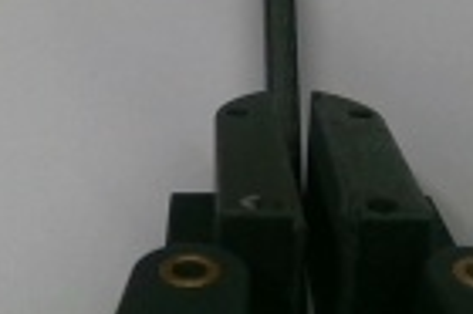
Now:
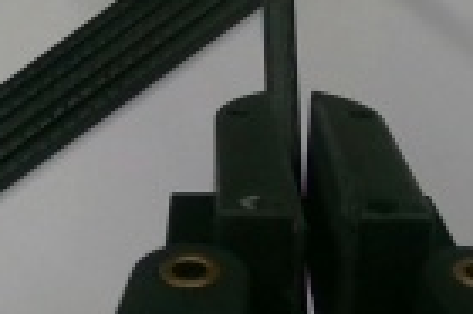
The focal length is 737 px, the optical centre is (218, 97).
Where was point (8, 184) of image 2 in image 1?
out of view
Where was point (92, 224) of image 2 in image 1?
out of view
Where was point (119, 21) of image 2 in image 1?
out of view
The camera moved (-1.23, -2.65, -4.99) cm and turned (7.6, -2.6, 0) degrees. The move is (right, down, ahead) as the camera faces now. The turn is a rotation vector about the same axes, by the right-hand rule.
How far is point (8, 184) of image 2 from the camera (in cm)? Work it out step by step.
Same point in image 1: out of view, so can't triangulate
Depth by eye ~ 20.3 cm
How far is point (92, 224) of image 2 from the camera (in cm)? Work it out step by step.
Same point in image 1: out of view, so can't triangulate
Depth by eye ~ 19.3 cm
